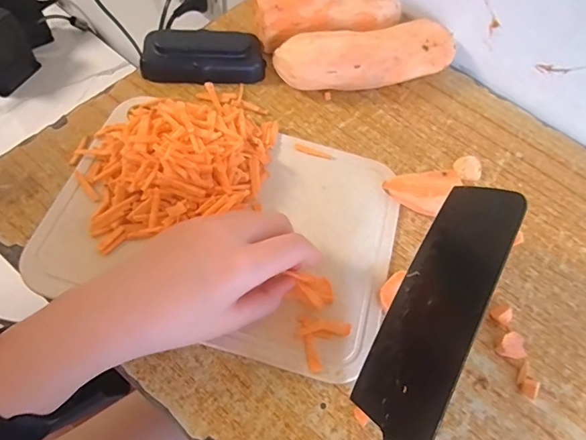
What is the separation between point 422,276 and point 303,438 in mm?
122

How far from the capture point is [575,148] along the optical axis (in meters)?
0.37

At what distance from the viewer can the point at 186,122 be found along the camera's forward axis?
292mm

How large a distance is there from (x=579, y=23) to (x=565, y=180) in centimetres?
11.8

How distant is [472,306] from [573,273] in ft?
0.47

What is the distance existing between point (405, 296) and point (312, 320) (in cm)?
6.2

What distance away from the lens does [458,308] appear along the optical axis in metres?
0.24

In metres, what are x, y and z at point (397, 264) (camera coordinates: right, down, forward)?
(0.076, 0.032, 0.311)

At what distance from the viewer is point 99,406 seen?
276 mm

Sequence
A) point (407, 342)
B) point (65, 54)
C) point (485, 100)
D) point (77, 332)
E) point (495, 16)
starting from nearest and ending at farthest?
1. point (77, 332)
2. point (407, 342)
3. point (495, 16)
4. point (485, 100)
5. point (65, 54)

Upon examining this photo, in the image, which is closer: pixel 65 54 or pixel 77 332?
pixel 77 332

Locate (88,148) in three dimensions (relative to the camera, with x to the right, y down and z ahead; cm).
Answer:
(-15.2, -5.3, 31.9)

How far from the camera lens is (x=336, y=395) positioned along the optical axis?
0.880 ft

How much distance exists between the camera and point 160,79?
357 millimetres

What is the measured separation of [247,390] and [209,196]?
0.13 meters

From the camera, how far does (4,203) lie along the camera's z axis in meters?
0.29

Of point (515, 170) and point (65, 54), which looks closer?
point (515, 170)

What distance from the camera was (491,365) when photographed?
28.5 cm

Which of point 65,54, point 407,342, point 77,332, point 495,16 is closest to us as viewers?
point 77,332

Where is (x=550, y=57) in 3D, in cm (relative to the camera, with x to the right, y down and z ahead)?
(20.4, -12.9, 33.9)

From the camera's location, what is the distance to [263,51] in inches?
14.84

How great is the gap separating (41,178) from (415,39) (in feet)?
1.00

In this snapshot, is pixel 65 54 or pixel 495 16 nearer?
pixel 495 16
